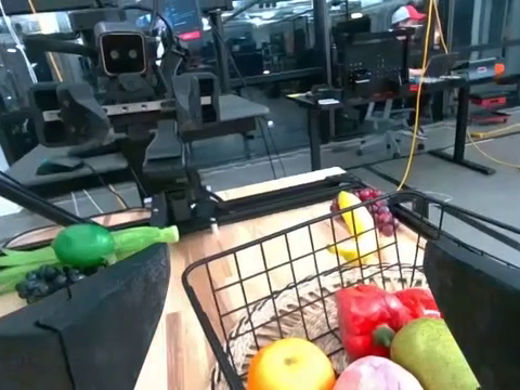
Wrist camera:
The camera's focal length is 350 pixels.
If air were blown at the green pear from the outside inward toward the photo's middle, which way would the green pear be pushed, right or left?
left
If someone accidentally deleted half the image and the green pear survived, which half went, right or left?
left
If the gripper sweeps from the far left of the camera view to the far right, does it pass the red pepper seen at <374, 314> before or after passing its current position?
after
